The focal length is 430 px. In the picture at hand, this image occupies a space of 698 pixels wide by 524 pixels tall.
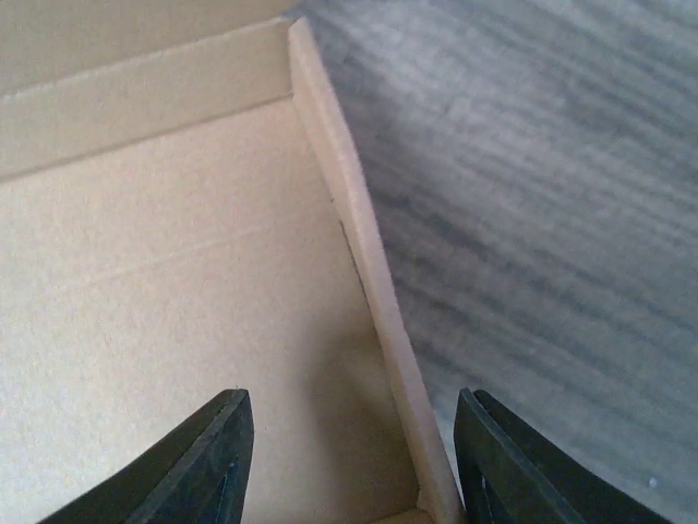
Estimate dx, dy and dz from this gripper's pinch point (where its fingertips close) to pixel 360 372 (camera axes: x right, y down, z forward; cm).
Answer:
(0.3, 0.1, 4.2)

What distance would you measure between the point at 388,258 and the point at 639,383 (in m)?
0.089

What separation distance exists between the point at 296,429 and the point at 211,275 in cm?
5.7

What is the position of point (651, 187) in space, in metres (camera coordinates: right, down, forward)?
(0.098, -0.024, 0.135)

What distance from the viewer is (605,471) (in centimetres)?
13.4

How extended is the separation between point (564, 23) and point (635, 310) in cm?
9.6

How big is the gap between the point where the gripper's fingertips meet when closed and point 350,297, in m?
0.049

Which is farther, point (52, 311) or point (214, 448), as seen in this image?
point (52, 311)

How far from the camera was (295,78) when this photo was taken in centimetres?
13.2

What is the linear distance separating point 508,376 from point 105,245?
0.140 meters

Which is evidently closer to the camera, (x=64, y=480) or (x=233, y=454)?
(x=233, y=454)

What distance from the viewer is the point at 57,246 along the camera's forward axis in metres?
0.141

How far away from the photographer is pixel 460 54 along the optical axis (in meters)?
0.140

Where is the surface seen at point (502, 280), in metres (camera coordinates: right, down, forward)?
(0.050, 0.006, 0.138)

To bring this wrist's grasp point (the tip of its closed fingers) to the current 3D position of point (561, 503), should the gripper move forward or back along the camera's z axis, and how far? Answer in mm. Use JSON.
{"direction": "back", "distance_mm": 41}

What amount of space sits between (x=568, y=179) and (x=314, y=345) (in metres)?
0.098

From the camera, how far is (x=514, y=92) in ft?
0.455

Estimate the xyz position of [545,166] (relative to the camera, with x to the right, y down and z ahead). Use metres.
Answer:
(0.065, -0.031, 0.138)

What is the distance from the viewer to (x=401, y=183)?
14.0 cm

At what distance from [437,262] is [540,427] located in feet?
0.204

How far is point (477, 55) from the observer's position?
14.0 centimetres

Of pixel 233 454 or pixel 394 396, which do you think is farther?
pixel 394 396

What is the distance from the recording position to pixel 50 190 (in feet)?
0.466

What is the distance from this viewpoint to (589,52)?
5.41 inches

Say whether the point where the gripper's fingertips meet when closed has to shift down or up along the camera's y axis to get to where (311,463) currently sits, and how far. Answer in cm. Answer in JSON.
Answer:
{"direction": "down", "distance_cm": 3.0}
